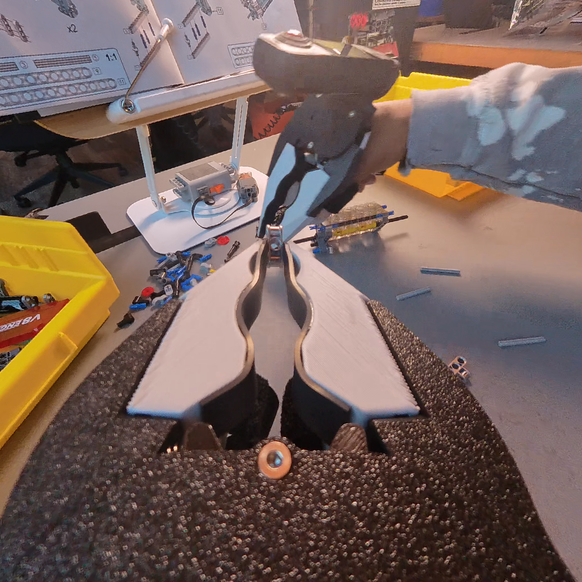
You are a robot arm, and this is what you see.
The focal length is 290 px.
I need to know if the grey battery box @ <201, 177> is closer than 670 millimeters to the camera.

Yes

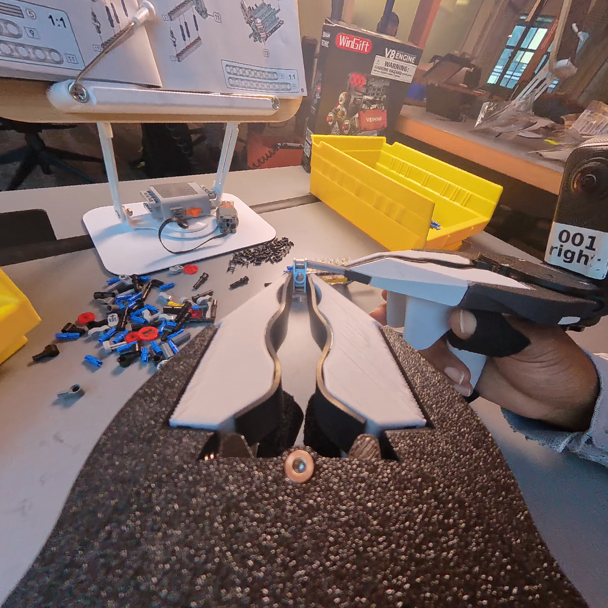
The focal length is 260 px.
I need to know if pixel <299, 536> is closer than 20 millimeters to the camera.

No

